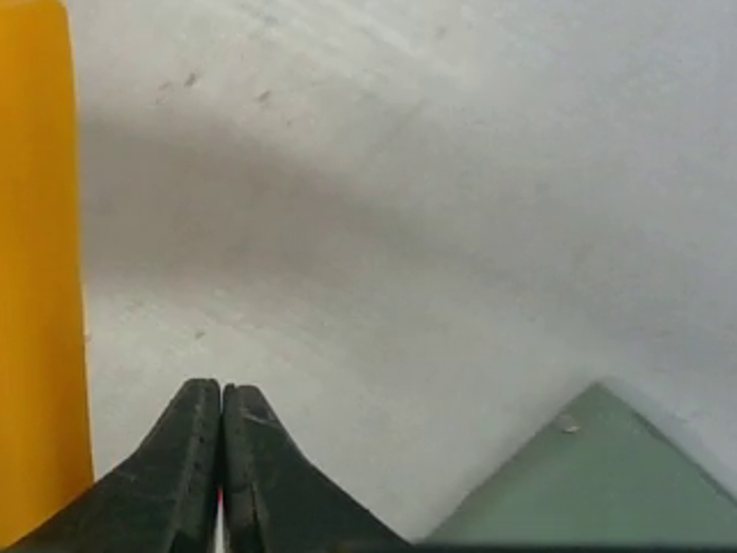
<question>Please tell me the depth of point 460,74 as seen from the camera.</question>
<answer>Approximately 28 centimetres</answer>
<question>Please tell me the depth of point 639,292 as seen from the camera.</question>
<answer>Approximately 29 centimetres</answer>
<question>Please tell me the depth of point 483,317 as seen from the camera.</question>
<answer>Approximately 29 centimetres</answer>
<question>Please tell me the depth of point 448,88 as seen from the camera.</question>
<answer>Approximately 28 centimetres</answer>
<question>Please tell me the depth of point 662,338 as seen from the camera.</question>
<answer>Approximately 29 centimetres</answer>
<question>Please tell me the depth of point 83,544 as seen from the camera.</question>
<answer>Approximately 8 centimetres</answer>
